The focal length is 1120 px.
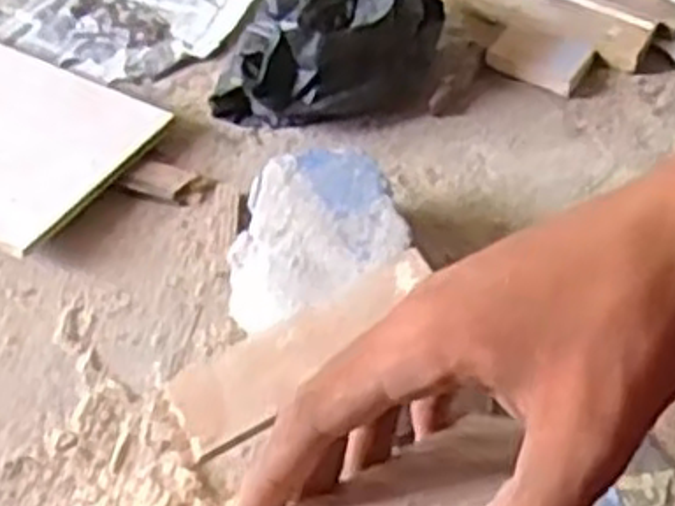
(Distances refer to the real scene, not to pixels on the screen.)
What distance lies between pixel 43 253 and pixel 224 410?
226 millimetres

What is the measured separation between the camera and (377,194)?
757 millimetres

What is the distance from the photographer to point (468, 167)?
2.891ft

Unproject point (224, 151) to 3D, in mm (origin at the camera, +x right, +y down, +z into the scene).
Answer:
(-90, -81, 893)

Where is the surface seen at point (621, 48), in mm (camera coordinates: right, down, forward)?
(243, -175, 935)

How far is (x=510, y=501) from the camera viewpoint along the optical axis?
293mm

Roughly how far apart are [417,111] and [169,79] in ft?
0.70

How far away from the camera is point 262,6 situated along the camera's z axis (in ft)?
3.16

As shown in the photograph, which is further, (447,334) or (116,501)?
(116,501)

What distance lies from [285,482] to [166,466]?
1.323ft

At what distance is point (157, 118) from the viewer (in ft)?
2.94

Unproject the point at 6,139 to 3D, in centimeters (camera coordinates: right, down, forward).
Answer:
(-25.5, -8.8, 87.3)

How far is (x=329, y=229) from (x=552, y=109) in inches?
10.74

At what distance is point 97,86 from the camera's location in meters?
0.93

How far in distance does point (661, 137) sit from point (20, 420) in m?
0.53

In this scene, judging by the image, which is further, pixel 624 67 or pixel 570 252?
pixel 624 67

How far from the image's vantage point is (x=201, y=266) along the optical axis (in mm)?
822

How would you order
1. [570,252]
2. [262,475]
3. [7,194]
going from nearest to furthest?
[570,252], [262,475], [7,194]

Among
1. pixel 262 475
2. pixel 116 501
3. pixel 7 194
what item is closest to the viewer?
pixel 262 475

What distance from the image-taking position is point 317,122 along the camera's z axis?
35.18 inches

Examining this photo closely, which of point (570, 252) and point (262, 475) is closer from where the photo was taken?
point (570, 252)

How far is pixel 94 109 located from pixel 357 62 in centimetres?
21.8

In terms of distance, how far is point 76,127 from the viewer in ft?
2.91
